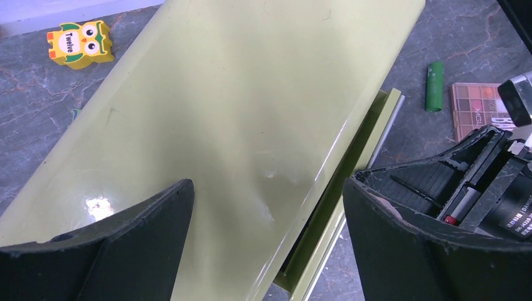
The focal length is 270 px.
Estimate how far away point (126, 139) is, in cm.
14.6
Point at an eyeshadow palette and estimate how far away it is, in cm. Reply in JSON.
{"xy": [479, 110], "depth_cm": 37.2}
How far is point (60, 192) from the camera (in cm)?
13.8
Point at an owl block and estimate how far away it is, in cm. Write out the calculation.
Pixel: (80, 43)
Opposite edges: (77, 24), (82, 67)
Apparent span = √((82 − 77)² + (67 − 24)²) = 43 px
True span ≈ 5.4 cm
Depth = focal length × true span ÷ apparent span = 270 × 5.4 ÷ 43 = 33.9 cm
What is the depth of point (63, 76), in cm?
34.8
